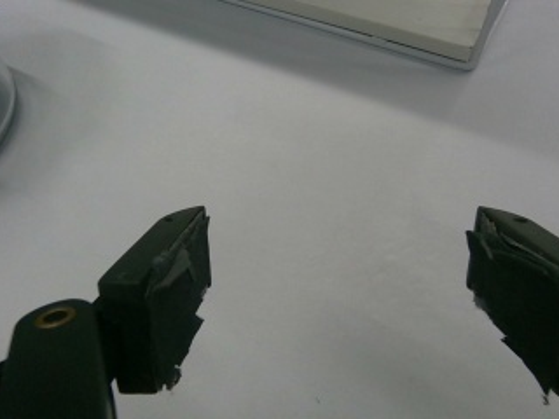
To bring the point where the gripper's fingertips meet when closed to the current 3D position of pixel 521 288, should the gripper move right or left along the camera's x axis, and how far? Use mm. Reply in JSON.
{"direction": "right", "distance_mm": 32}

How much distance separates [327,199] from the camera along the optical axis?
0.600 feet

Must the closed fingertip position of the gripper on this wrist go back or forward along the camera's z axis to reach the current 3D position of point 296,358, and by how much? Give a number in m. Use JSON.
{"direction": "forward", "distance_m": 0.037}

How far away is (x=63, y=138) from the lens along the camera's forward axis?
8.95 inches

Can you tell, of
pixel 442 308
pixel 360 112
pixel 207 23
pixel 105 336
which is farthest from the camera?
pixel 207 23

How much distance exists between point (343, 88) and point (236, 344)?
152mm

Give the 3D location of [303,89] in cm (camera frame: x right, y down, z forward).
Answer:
(1.4, -7.0, 22.3)

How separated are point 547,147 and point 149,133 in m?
0.213

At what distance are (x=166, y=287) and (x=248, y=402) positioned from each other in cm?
9.1

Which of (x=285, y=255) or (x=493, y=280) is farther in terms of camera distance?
(x=285, y=255)

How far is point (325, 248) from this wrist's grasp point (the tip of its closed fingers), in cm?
6.0

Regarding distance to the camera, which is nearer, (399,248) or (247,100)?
(399,248)

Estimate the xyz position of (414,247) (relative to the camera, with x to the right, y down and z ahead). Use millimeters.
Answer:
(60, 17, 165)

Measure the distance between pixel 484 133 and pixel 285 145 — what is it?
10.5 centimetres

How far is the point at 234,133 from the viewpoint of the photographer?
213 millimetres

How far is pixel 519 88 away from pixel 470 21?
4.8cm

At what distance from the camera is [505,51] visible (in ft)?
0.715

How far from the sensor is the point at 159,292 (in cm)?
7.1

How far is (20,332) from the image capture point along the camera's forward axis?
0.064 metres

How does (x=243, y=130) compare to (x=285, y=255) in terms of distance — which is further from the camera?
(x=243, y=130)

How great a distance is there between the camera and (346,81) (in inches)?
8.75

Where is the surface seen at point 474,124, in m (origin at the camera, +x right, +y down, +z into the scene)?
(0.103, -0.045, 0.194)

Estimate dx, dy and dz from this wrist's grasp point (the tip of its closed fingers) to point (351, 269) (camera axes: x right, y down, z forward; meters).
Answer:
(0.015, 0.020, 0.052)

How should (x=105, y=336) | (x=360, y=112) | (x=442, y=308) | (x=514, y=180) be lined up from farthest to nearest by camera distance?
(x=360, y=112) > (x=514, y=180) > (x=442, y=308) > (x=105, y=336)

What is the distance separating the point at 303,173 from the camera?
0.633ft

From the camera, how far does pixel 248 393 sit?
145 millimetres

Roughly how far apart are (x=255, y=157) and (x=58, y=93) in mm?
142
